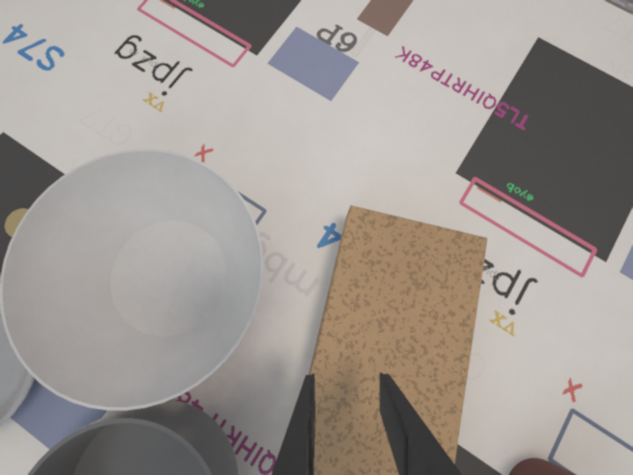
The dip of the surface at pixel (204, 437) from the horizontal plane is 88°.
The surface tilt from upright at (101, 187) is 32°.
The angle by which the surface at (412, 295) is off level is 0°.
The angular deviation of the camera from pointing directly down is 12°.
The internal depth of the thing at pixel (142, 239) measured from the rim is 44 mm.
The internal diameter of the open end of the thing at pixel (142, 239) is 134 mm.
